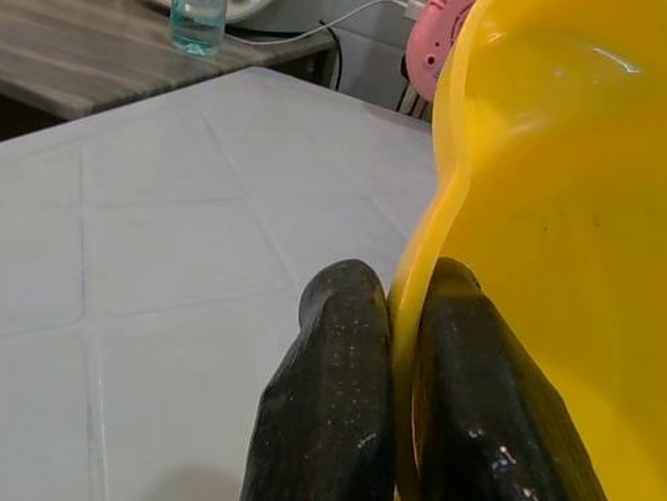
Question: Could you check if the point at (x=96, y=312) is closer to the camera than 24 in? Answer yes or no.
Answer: yes

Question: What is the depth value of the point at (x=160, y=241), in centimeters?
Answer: approximately 31.2 cm

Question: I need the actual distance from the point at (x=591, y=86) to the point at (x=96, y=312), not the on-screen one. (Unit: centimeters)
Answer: approximately 22.3 cm

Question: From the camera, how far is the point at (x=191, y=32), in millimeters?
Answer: approximately 653 mm

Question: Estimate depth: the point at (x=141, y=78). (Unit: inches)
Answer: approximately 21.4 in

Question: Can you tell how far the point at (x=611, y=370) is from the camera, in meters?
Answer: approximately 0.139 m

